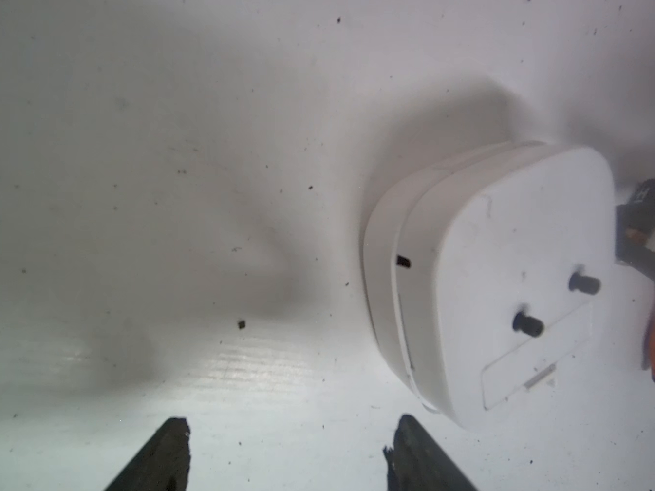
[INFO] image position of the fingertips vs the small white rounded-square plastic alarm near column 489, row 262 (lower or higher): Lower.
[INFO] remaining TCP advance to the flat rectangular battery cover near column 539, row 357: 0.028 m.
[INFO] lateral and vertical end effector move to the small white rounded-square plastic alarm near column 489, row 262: 0.061 m right, then 0.038 m up.
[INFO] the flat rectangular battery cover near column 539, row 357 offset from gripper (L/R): 0.091 m right.
